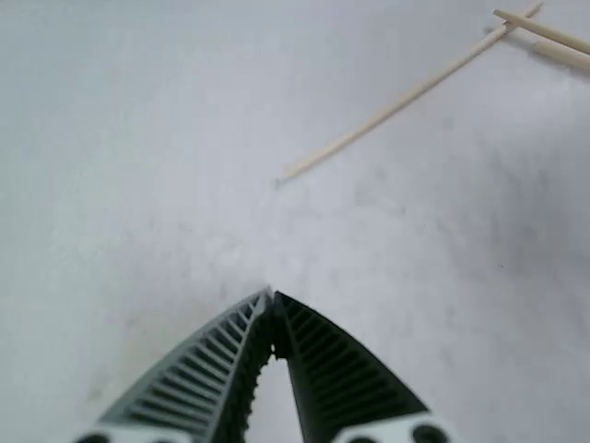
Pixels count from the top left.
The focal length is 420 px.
The z-distance from the camera to pixel (336, 294) is 0.205 m.
In camera coordinates, pixel (242, 209) has a depth of 0.243 m.
For pixel (357, 93) versus pixel (345, 350), closer to the camera is pixel (345, 350).
From the viewpoint of this photo, pixel (58, 349) is 0.233 m away.
distance from pixel (218, 262) to pixel (58, 349) is roughly 0.101 m
